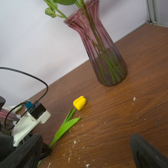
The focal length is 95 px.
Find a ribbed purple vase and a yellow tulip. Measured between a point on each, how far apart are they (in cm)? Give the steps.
Ribbed purple vase: at (102, 51), depth ≈ 25.2 cm
Yellow tulip: at (79, 102), depth ≈ 32.0 cm
Offset in the image plane ≈ 15.1 cm
Depth offset = 32.0 - 25.2 = 6.8 cm
Straight-line distance = √(offset in the image plane² + depth offset²) = √(15.1² + 6.8²) = 16.6 cm
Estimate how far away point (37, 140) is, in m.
0.090
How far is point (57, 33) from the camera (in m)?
0.501
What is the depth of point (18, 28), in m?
0.485
